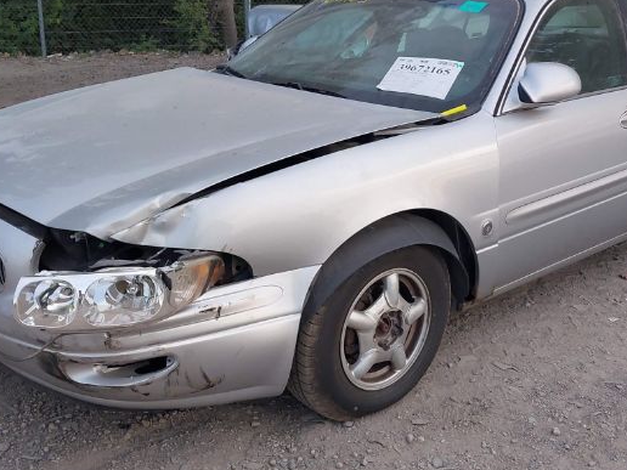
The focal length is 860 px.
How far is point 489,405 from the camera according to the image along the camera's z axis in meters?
3.44

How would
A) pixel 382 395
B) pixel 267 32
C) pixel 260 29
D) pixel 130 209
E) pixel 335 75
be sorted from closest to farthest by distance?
pixel 130 209
pixel 382 395
pixel 335 75
pixel 267 32
pixel 260 29

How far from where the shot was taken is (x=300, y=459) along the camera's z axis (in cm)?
312

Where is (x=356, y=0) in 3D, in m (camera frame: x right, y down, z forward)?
(0.22, -1.21, 4.37)

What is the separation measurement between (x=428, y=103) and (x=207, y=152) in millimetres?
992

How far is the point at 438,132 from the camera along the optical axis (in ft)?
11.0

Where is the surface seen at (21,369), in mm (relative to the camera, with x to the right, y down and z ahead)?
(-982, 453, 2971)

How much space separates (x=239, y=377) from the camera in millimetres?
2913

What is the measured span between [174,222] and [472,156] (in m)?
1.28

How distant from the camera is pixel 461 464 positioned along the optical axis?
10.1ft

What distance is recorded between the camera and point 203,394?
2920mm

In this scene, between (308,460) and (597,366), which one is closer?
(308,460)

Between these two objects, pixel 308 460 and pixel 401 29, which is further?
pixel 401 29

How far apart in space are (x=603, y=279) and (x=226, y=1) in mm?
10030

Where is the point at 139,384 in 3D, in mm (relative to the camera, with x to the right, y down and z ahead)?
(-559, 480, 2817)

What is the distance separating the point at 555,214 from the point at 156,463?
78.3 inches

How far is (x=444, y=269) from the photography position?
339 centimetres

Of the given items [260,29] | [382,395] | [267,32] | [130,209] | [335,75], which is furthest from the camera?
[260,29]

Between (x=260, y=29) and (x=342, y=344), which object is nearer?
(x=342, y=344)

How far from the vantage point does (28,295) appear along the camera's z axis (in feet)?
8.99

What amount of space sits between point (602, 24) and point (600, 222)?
0.97 m

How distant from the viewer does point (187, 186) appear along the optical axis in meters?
2.84

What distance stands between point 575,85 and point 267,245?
1.56 meters
